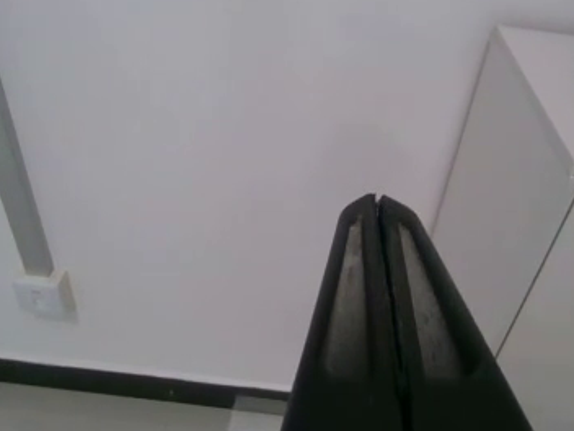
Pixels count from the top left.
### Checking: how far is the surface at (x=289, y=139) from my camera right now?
~61.0 centimetres

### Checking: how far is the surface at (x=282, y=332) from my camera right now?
~81.6 centimetres

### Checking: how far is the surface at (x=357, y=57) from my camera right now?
~54.5 centimetres

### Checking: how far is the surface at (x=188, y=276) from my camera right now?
~76.3 centimetres

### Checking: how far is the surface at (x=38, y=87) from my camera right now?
~60.9 centimetres

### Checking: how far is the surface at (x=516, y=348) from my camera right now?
~38.1 centimetres

